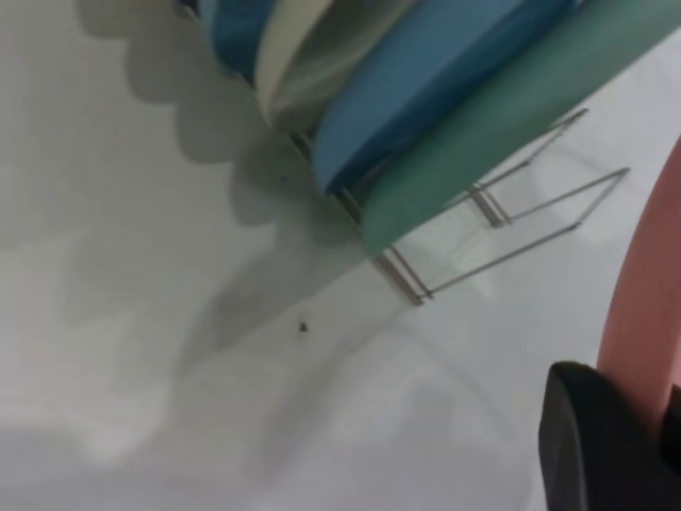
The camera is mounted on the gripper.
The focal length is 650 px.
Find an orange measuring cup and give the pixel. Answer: No orange measuring cup in view, so I can't say.
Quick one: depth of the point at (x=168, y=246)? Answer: Approx. 0.294 metres
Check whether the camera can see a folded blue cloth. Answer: No
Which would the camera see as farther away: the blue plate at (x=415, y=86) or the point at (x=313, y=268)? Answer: The point at (x=313, y=268)
